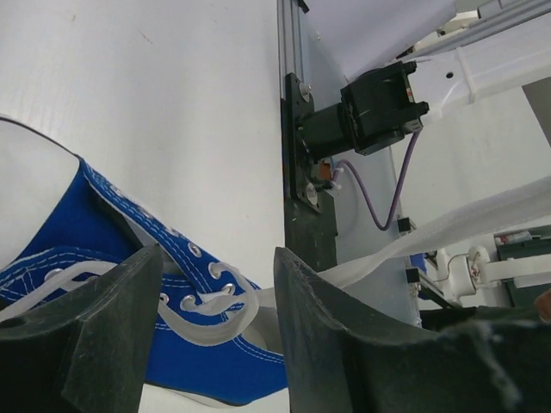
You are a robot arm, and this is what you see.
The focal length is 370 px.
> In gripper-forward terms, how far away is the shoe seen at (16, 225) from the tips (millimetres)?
6 millimeters
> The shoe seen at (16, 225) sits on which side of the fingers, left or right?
left
